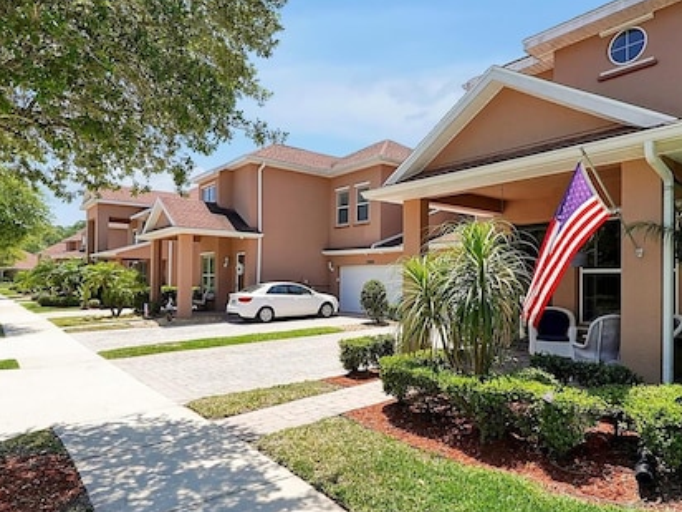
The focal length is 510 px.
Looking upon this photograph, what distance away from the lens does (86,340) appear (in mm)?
15808

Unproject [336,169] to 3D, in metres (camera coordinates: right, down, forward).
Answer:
(-0.18, -4.01, 23.61)

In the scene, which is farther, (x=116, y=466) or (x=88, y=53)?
(x=116, y=466)

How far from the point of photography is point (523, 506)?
4.26 meters

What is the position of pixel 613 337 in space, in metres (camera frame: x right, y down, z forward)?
(4.67, 1.38, 8.69)

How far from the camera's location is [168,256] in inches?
1068

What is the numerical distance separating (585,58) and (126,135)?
9.83 m

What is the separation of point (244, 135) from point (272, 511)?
4.51 metres

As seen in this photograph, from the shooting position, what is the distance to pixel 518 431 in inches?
233

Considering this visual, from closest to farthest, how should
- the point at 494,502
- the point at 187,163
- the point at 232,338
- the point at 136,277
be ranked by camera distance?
the point at 494,502 → the point at 187,163 → the point at 232,338 → the point at 136,277

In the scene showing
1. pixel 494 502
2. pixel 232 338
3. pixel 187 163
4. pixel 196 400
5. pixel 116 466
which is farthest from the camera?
pixel 232 338

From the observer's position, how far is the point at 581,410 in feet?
17.0

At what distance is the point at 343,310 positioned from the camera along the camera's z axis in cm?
2362

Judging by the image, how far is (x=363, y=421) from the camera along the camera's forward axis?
22.7 ft

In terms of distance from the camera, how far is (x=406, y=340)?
7271mm

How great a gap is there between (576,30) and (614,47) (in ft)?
2.80

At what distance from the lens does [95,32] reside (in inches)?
179

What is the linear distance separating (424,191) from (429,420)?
16.3 ft

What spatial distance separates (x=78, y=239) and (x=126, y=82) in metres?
51.4

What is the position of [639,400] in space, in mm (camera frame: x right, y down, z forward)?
(3110, 1493, 5291)

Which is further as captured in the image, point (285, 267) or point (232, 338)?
point (285, 267)

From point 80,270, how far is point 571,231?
30246mm

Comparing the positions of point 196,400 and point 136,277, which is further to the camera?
point 136,277
